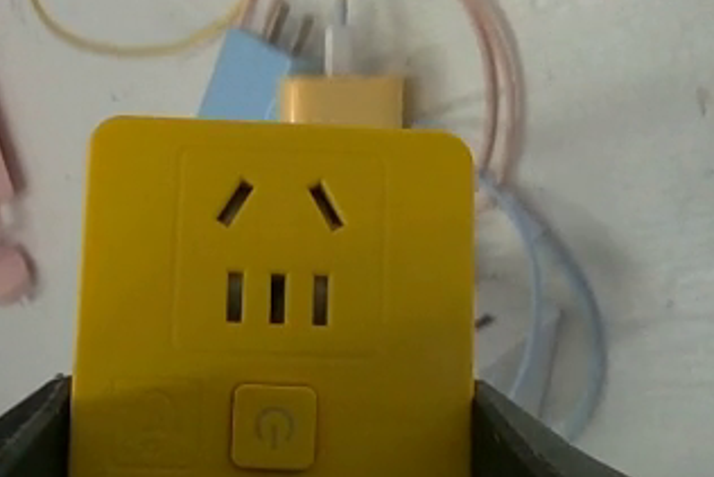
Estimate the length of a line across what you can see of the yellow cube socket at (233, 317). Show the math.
Physical span ~ 5.6 cm
Endpoints: (79, 313), (472, 324)
Span in the image = sqrt((472 - 79)**2 + (324 - 313)**2) = 393 px
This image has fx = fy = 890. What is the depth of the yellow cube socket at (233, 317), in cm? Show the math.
Depth = focal length * physical span / span in the image = 890 * 5.6 / 393 = 12.7 cm
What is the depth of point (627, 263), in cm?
27.7
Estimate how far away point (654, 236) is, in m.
0.267
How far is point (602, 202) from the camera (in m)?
0.276
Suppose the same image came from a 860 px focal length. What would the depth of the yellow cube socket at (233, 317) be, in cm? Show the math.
Depth = focal length * physical span / span in the image = 860 * 5.6 / 393 = 12.3 cm
